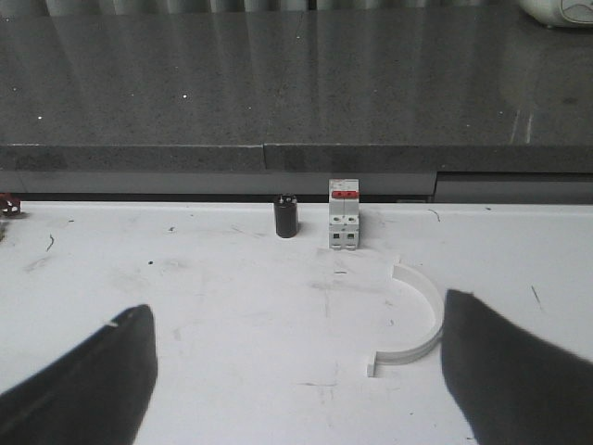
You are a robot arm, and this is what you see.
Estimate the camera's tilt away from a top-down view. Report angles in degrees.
50

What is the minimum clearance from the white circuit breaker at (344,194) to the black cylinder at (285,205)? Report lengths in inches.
1.6

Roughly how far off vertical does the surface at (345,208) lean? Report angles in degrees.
3

